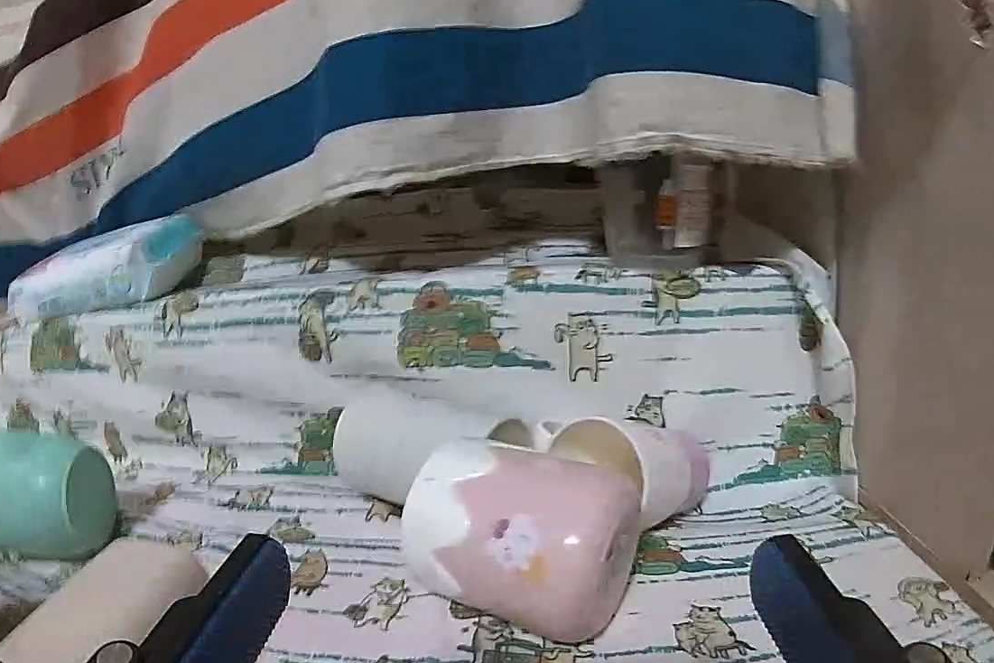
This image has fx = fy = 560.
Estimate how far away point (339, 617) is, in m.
0.260
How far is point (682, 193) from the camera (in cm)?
36.2
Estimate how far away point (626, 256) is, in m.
0.398
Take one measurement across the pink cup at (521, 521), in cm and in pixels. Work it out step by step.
True span ≈ 7.6 cm
Endpoints: (499, 615), (537, 453)
Apparent span = √((537 − 499)² + (615 − 453)²) = 166 px
